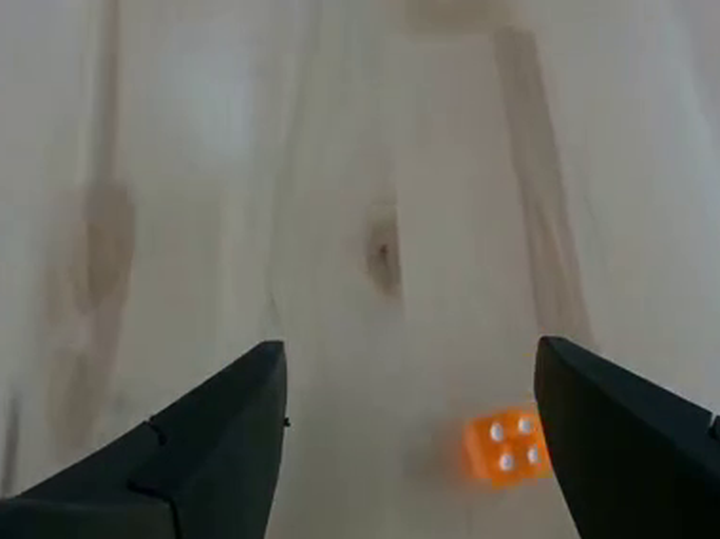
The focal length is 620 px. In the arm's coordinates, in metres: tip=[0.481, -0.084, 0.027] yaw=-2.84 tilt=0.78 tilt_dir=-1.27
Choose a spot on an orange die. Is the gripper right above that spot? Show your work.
Orange die: at (504, 435)
Going straight down, the gripper lands at: (414, 413)
Gap right in the picture ≈ 0.019 m
Gap up in the picture ≈ -0.006 m
Picture right, in the arm's axes = (cos(yaw), sin(yaw)) = (cos(-2.84), sin(-2.84)) = (-0.955, -0.297)
Picture up, in the arm's axes = (-sin(yaw), cos(yaw)) = (0.297, -0.955)
Move = gap right · picture right + gap up · picture up = 0.019 · (-0.955, -0.297) + (-0.006) · (0.297, -0.955) = (-0.020, 0.000) m
New position = tip + move = (0.481, -0.084) + (-0.020, 0.000) = (0.461, -0.084) m
Distance to move = √((-0.020)² + 0.000²) = 0.02000 m
Lined up (within 0.02 m)? 0.02000 ≥ 0.02, so no
